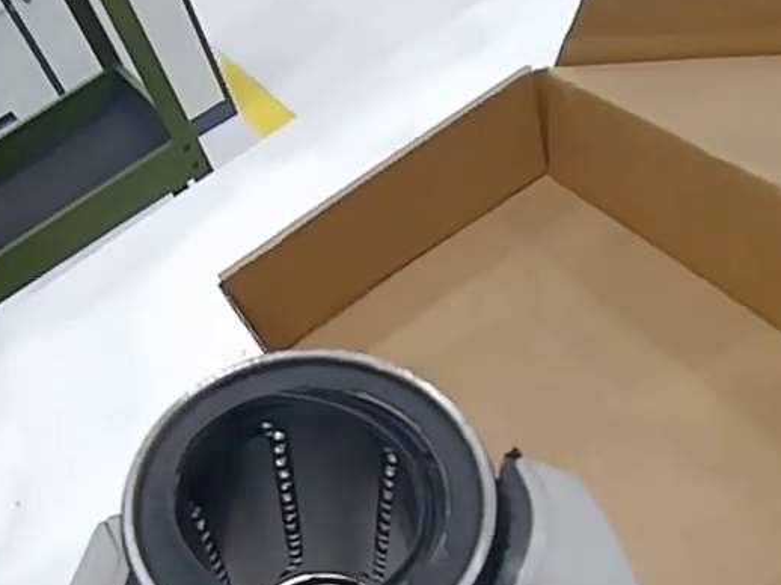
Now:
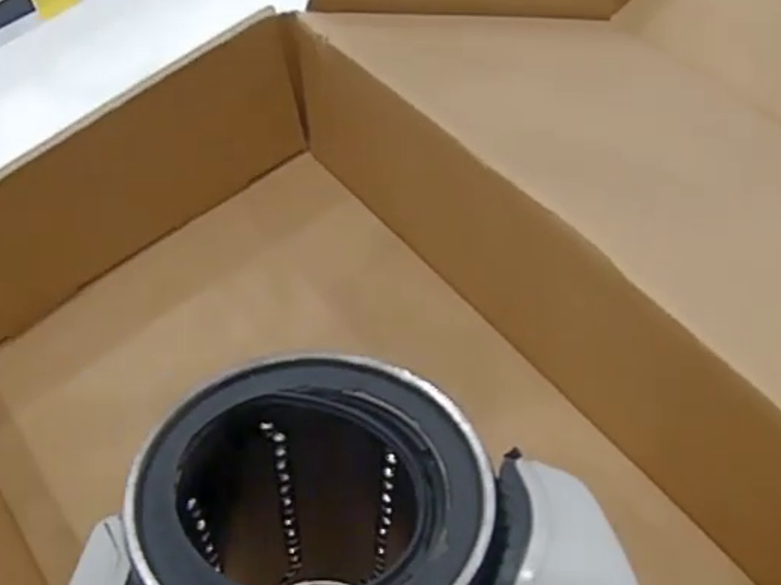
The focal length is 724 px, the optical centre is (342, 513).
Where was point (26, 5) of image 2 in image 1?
[231, 110]
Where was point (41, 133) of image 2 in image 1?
[326, 183]
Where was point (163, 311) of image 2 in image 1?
[440, 298]
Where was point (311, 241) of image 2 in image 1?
[555, 240]
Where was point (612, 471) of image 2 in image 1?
out of view
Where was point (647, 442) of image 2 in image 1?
out of view
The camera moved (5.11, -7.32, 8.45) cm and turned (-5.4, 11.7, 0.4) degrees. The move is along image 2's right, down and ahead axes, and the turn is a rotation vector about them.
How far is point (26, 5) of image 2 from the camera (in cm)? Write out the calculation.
Same point in image 1: (231, 110)
Lens distortion: too large to triangulate
Depth: about 158.9 cm
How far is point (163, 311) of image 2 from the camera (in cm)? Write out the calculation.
Same point in image 1: (440, 298)
Lens distortion: small
Corrected for the turn = (440, 298) rotated by (5.4, -11.7, -0.4) degrees = (290, 223)
Parallax in x = 290 - 163 = 127 px
Pixels from centre = 290 - 342 = -52 px
Depth = (focal length * move right - pixels from centre * move ahead) / parallax = (724 * 5.11 - (-52) * 8.45) / 127 = (3699.64 - (-439.4)) / 127 = 4139.04 / 127 = 32.6 cm
